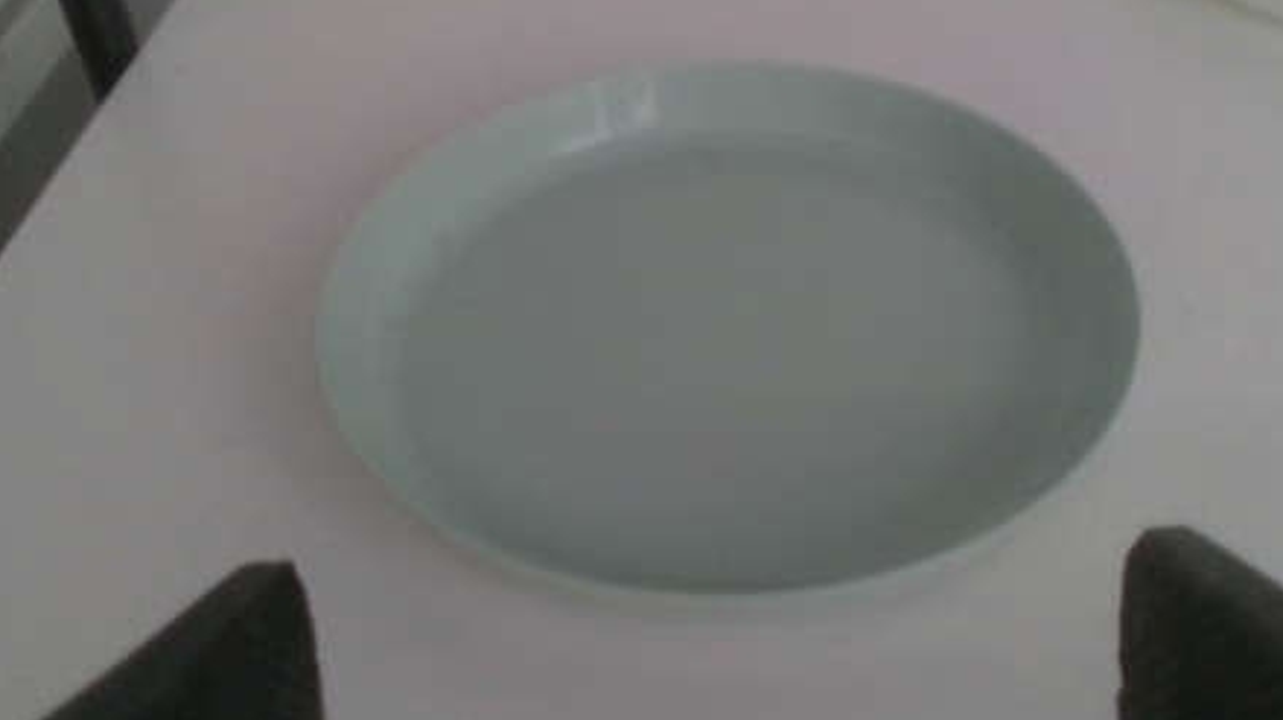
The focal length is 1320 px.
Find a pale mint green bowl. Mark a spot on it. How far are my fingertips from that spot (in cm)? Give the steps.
Where the fingertips would meet: at (731, 647), depth ≈ 11.9 cm
Pale mint green bowl: at (730, 304), depth ≈ 33.2 cm
Ahead = object depth - fingertip depth = 33.2 - 11.9 = 21.3 cm
Right of the fingertips ≈ 0.7 cm
Down from the fingertips ≈ -3.1 cm
Total distance = √(ahead² + right² + down²) = √(21.3² + 0.7² + (-3.1)²) = 21.5 cm
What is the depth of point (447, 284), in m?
0.340
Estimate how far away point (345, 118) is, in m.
0.408
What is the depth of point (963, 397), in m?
0.306
